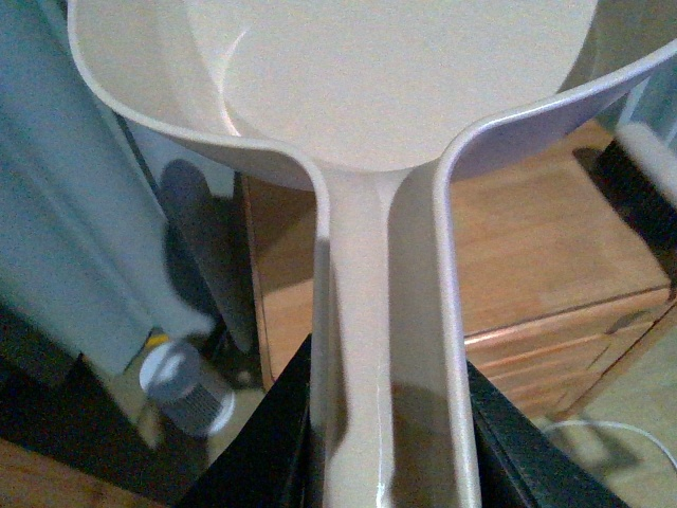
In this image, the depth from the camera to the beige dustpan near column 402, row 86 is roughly 0.173 metres.
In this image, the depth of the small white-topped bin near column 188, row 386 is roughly 0.728 metres.
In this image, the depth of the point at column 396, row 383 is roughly 0.087 metres.
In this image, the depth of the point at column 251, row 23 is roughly 0.196 metres.
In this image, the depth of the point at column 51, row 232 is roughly 0.653 metres.
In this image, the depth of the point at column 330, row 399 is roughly 0.076 metres.
